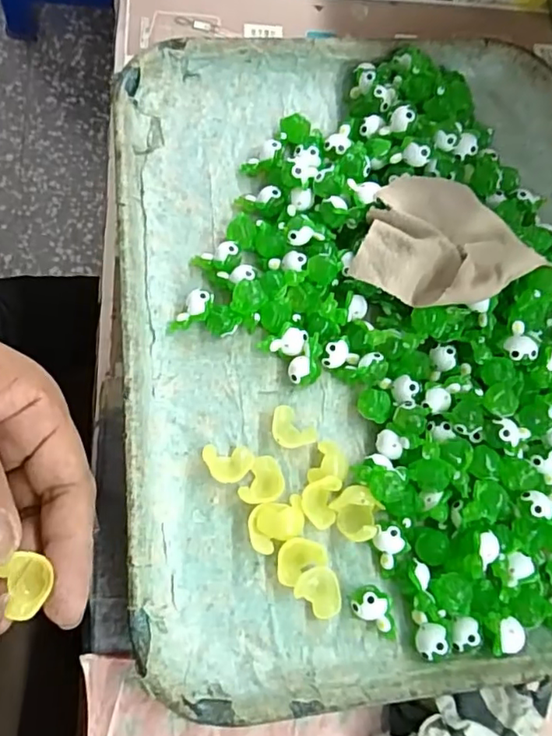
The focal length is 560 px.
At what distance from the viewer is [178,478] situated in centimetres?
26.1

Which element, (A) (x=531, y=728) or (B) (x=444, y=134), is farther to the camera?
(B) (x=444, y=134)

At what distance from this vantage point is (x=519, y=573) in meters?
0.254

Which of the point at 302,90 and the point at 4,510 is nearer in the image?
the point at 4,510

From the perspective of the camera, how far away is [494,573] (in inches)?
9.99

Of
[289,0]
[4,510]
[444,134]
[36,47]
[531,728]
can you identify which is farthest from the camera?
[36,47]

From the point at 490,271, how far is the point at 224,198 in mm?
145

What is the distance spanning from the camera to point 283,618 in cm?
24.9

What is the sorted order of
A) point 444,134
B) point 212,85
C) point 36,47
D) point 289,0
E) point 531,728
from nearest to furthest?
point 531,728, point 444,134, point 212,85, point 289,0, point 36,47

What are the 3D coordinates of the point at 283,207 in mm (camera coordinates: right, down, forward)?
(4, -86, 301)

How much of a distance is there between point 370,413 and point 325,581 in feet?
0.262

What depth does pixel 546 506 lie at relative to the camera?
25.5 cm

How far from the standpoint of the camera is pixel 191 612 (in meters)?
0.243

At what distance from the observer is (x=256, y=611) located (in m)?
0.249

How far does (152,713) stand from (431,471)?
15.9 centimetres

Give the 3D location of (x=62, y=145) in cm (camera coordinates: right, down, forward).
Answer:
(-44.8, -46.7, 117.9)

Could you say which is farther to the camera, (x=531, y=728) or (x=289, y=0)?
(x=289, y=0)

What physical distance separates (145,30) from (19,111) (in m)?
1.028

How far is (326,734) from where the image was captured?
24.3 centimetres

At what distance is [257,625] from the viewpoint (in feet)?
0.809

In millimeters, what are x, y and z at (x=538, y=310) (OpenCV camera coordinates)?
(126, -28, 274)

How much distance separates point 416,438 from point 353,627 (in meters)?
0.089

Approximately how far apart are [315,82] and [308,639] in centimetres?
30.7
